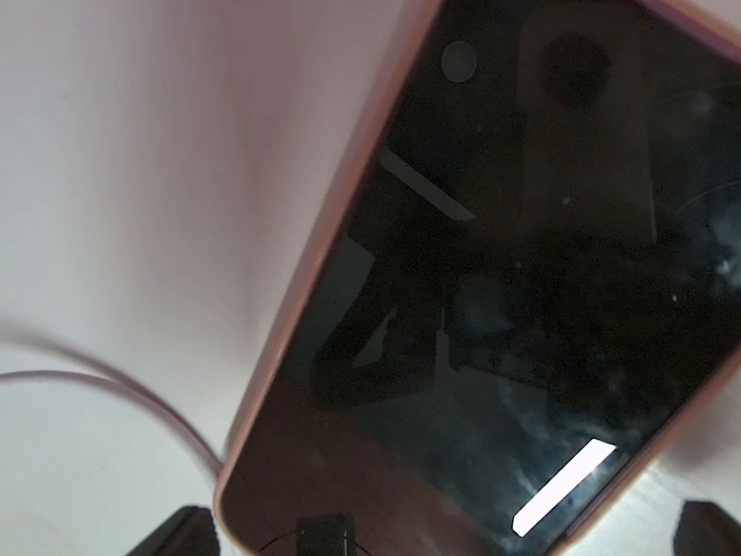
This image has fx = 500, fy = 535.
Can you tell me how I should move the hand, sideways, vertically and forward or back, to get to the phone in inches?

Right by 1.1 in / up by 2.3 in / forward by 0.7 in.

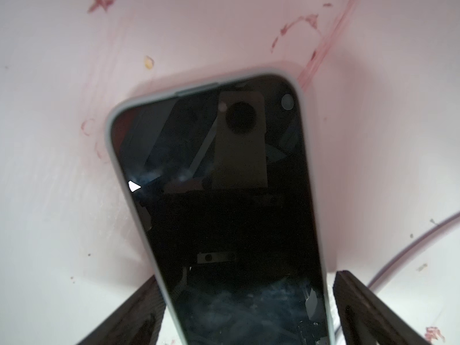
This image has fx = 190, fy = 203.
Can you tell me how I should move the hand, sideways, vertically and forward or back, to get to the phone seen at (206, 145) in inches?

Left by 0.8 in / up by 2.3 in / forward by 0.6 in.

